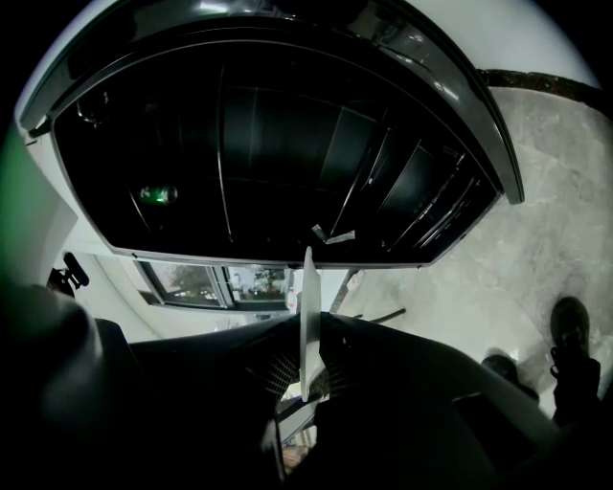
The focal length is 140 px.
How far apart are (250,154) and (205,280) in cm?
125.4

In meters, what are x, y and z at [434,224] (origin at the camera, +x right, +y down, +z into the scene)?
(0.336, -0.054, 0.340)

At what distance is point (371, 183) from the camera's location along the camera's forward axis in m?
0.468

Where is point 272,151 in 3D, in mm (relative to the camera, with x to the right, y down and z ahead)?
(-118, -260, 363)

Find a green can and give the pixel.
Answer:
(158, 196)

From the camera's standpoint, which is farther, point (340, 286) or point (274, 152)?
point (340, 286)

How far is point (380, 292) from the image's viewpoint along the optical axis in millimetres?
730

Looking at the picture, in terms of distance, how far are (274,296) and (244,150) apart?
1.443m

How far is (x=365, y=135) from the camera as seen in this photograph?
1.190ft

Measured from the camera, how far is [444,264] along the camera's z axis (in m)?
0.412

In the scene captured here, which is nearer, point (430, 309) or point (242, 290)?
point (430, 309)

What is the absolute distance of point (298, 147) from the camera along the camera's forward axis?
372mm

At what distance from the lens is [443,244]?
37.8 centimetres

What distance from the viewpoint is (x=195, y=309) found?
118.7 centimetres

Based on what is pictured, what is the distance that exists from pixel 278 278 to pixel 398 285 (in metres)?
1.077

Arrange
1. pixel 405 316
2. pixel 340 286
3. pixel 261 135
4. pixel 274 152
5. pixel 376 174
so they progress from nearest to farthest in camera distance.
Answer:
pixel 261 135
pixel 274 152
pixel 376 174
pixel 405 316
pixel 340 286

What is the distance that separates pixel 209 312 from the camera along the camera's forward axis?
4.054 ft

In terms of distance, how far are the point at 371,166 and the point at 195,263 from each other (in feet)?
1.871
